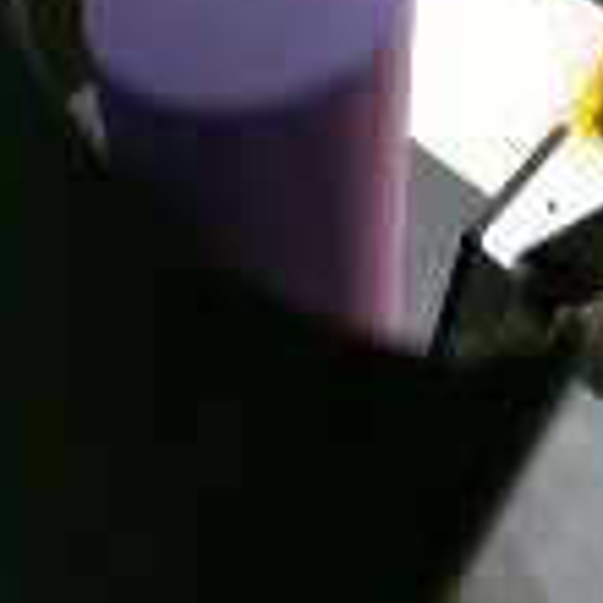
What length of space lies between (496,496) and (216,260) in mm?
41

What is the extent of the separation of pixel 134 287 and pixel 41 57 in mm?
43

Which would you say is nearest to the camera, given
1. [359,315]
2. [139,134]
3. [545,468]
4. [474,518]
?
[474,518]

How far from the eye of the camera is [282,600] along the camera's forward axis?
0.337 ft

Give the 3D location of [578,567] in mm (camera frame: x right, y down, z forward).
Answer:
(106, 77, 342)

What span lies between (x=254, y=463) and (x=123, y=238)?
31 mm

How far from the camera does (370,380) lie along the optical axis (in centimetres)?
10.3

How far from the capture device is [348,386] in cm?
10.4

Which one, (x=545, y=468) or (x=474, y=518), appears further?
(x=545, y=468)

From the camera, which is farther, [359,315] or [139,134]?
[359,315]

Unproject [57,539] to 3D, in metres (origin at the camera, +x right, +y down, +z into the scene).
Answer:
(-0.034, 0.025, 0.116)

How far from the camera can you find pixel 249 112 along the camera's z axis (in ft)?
0.373

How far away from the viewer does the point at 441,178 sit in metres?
0.481

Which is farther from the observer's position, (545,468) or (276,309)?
(545,468)

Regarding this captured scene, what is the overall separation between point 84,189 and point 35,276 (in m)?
0.012

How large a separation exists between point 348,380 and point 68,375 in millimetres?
41

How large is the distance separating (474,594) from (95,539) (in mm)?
239

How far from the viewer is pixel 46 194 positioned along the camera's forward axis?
0.126 m

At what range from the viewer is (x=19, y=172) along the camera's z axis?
12.9 centimetres

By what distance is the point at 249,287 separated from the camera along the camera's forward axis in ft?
0.363

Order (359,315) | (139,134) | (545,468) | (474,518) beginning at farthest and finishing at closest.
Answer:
(545,468) > (359,315) > (139,134) > (474,518)

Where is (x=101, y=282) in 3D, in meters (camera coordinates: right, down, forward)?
(-0.028, -0.002, 0.119)

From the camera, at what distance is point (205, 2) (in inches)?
4.97
